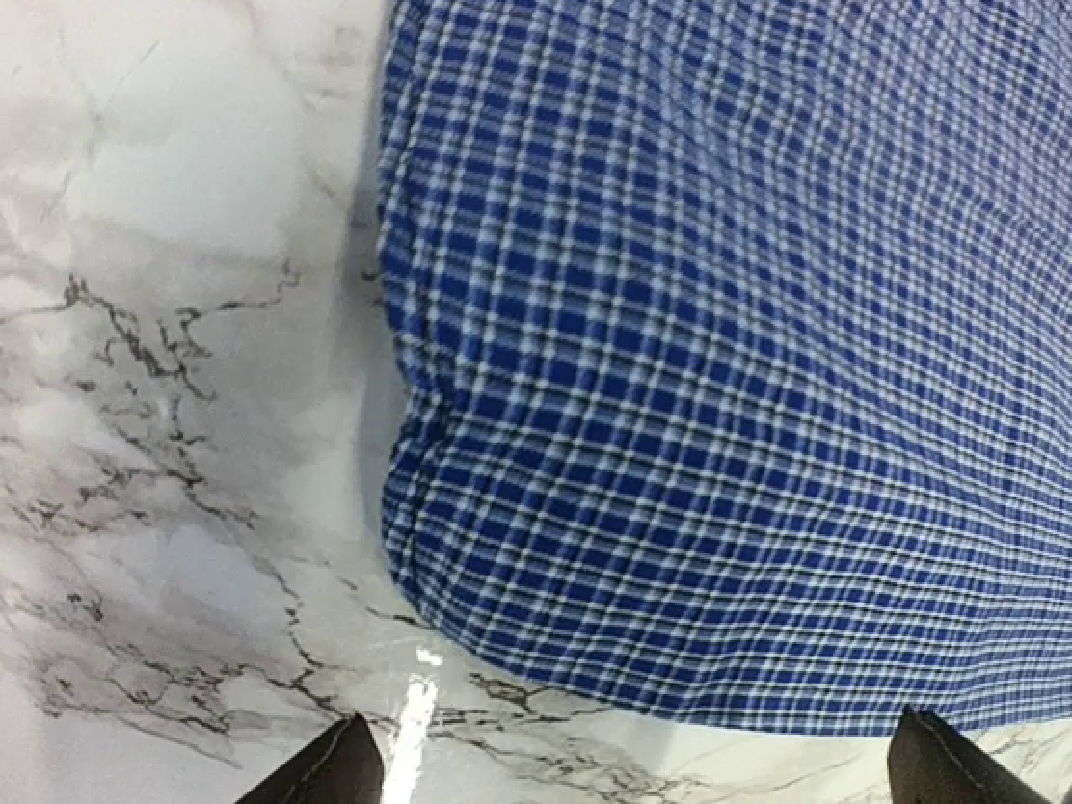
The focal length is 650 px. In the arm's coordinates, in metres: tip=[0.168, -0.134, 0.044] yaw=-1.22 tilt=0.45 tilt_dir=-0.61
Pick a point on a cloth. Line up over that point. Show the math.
Cloth: at (806, 267)
Going straight down, the gripper lands at: (584, 682)
Error right in the image: about 0.048 m
Error up in the image: about 0.077 m
Image right, in the arm's axes = (cos(yaw), sin(yaw)) = (cos(-1.22), sin(-1.22)) = (0.344, -0.939)
Image up, in the arm's axes = (-sin(yaw), cos(yaw)) = (0.939, 0.344)
Move = error right * image right + error up * image up = 0.048 * (0.344, -0.939) + 0.077 * (0.939, 0.344) = (0.089, -0.019) m
New position = tip + move = (0.168, -0.134) + (0.089, -0.019) = (0.257, -0.153) m
Distance to move = sqrt(0.089^2 + (-0.019)^2) = 0.091 m
Lined up already (within 0.02 m)? 0.091 >= 0.02, so no
